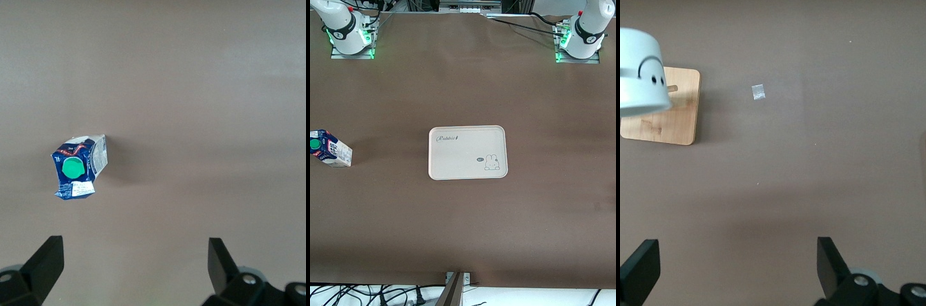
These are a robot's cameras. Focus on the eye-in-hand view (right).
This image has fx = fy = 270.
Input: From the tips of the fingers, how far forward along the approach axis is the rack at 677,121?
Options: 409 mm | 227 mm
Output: 409 mm
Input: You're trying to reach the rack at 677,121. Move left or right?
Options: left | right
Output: left
